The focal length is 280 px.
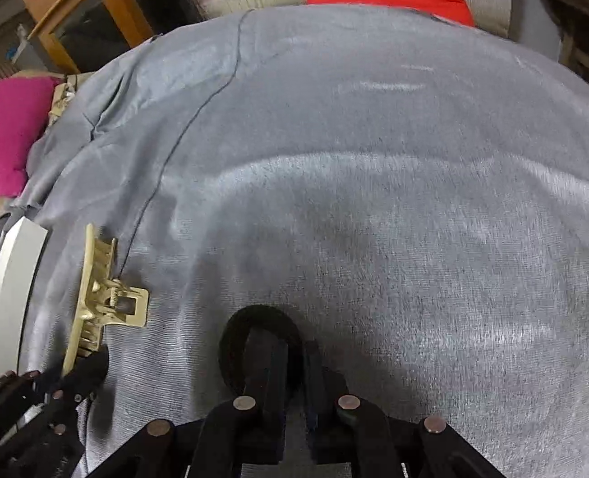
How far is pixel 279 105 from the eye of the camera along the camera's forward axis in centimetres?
25.0

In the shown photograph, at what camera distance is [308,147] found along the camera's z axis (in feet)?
0.650

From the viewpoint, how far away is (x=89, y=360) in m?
0.125

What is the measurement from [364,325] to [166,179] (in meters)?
0.210

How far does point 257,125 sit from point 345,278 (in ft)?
0.562

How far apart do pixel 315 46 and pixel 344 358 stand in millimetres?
419

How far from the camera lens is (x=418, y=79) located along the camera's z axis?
0.755ft

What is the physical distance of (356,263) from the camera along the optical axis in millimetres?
137

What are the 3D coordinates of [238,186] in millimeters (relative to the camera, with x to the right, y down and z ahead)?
(-40, -39, 197)

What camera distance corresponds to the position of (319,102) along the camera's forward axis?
23.5 cm

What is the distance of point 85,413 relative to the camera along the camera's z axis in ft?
0.394

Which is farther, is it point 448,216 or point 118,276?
point 118,276

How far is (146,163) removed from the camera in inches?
9.88

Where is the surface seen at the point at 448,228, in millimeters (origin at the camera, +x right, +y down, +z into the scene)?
(82, -8, 133)

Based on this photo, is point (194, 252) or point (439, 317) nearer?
point (439, 317)

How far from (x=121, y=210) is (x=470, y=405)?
28.2 centimetres

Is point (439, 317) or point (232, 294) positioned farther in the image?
point (232, 294)

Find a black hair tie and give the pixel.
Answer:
(236, 338)
